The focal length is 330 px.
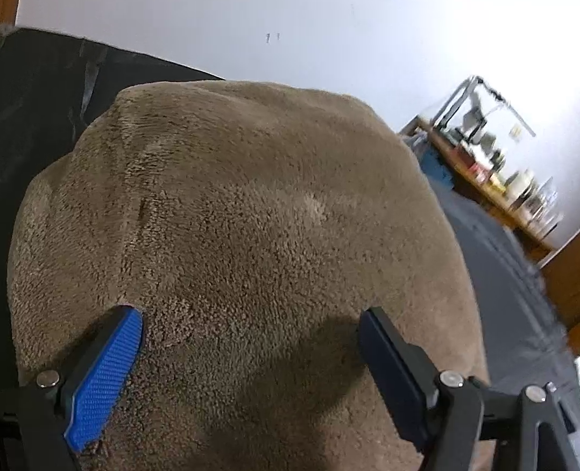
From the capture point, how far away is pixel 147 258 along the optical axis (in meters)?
0.115

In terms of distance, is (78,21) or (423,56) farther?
(423,56)

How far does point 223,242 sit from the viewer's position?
125mm

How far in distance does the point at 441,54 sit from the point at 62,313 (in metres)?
1.911

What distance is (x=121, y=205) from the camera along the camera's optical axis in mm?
121

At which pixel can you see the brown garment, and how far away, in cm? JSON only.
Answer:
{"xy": [246, 243], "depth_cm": 12.7}

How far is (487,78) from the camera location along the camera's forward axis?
154.0 centimetres

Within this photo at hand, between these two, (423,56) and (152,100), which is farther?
(423,56)

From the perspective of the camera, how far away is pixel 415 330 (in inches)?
5.08

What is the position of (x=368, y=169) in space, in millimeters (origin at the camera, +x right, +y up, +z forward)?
(44, 36, 173)

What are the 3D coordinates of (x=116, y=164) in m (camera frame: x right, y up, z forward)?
(-0.079, 0.032, 0.130)

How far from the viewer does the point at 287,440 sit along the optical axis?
3.75 inches

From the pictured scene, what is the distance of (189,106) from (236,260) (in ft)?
0.290

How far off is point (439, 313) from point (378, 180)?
77mm

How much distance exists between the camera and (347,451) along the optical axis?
9.6 centimetres

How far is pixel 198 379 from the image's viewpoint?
100 millimetres

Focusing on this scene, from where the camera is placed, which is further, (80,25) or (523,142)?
(523,142)

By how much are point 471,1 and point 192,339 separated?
193.7cm
